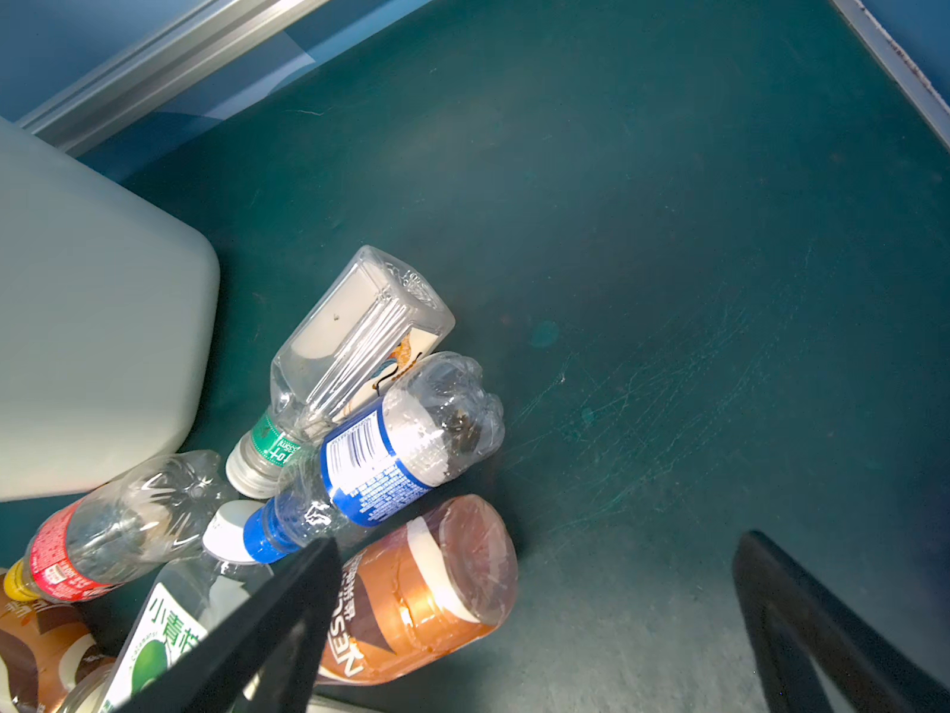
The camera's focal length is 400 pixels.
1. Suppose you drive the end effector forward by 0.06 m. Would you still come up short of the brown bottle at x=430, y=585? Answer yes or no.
No
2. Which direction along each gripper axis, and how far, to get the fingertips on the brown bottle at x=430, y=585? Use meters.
0.040 m left, 0.079 m down, 0.043 m forward
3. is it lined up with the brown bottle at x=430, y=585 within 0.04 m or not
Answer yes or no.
No
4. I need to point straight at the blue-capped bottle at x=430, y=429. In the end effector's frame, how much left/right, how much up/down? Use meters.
0.046 m left, 0.041 m down
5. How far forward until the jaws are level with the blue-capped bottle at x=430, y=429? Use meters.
0.092 m
